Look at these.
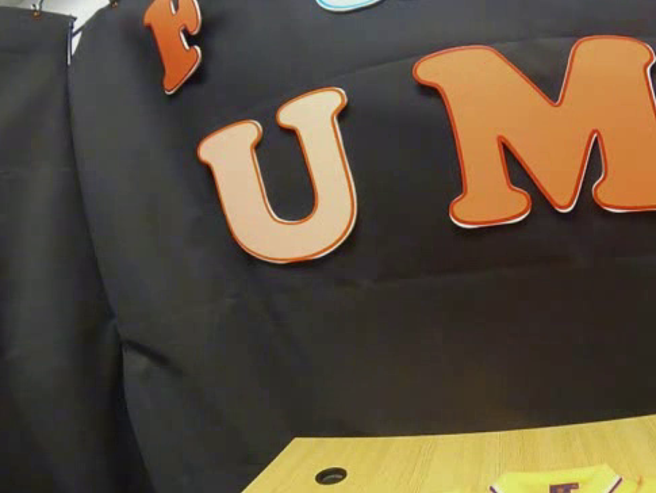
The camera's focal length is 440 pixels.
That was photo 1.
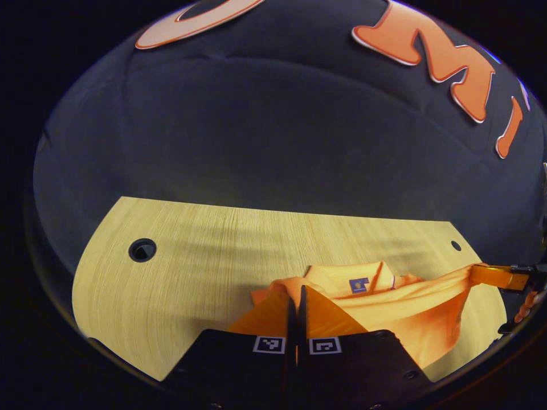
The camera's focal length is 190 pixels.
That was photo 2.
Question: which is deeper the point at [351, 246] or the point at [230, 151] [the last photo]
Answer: The point at [351, 246].

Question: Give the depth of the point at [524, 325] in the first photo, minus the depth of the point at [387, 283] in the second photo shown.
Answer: 374 millimeters.

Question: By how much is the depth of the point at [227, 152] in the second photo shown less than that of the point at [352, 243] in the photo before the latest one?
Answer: 434 millimeters.

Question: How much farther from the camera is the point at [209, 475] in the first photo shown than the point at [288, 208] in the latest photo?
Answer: 402 millimeters.

